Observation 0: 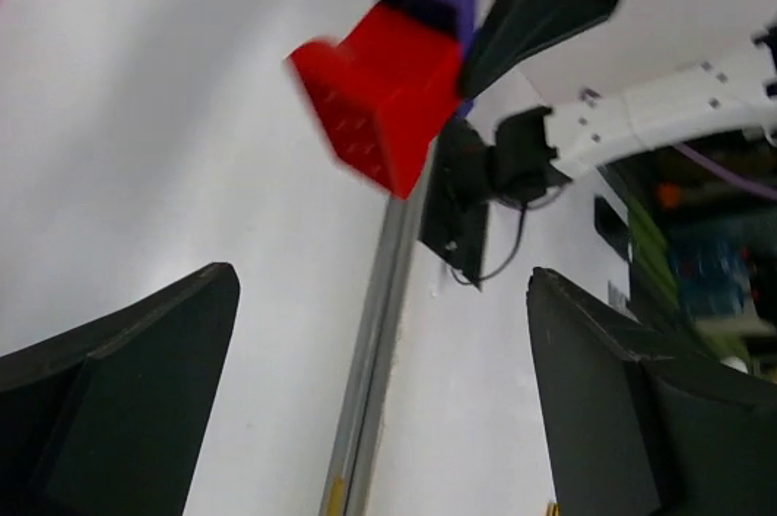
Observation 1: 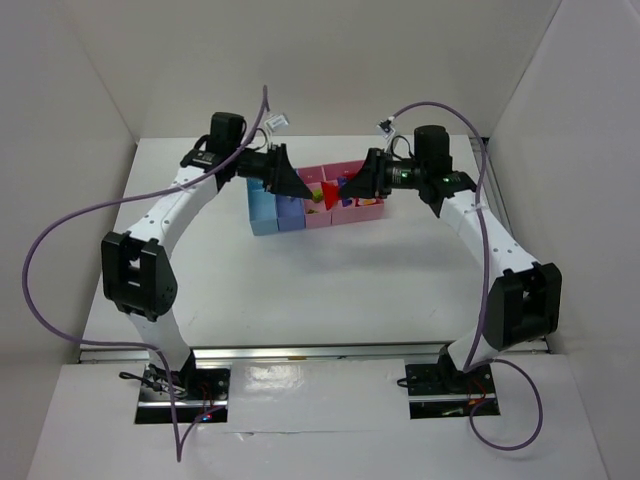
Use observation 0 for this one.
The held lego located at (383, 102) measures 5.0 centimetres across.
